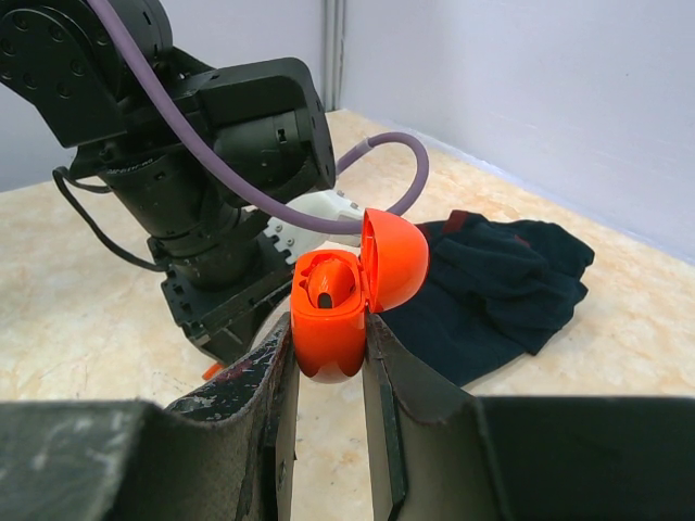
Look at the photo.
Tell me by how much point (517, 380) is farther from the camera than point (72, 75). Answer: 19.7cm.
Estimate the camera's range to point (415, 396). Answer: 7.9cm.
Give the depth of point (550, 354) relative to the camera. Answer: 40.2cm.
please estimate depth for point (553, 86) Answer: 59.4cm.
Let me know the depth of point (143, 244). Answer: 50.4cm.
